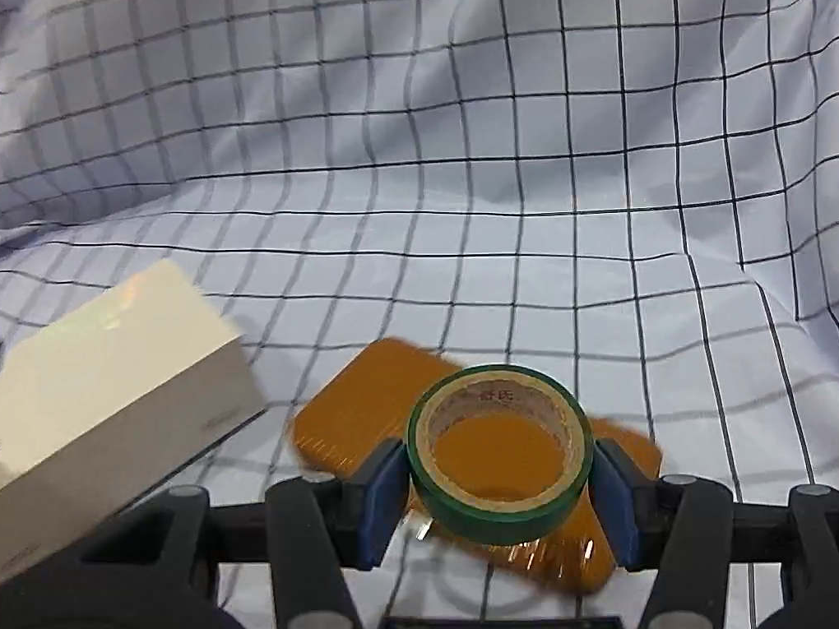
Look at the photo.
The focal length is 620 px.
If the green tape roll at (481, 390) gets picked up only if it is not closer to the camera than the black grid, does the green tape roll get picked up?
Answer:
no
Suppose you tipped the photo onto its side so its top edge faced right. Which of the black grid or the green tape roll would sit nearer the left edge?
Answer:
the green tape roll
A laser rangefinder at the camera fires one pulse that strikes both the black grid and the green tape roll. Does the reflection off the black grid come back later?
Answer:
yes
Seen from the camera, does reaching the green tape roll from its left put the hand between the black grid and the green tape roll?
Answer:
no
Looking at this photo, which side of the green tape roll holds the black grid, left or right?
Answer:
right
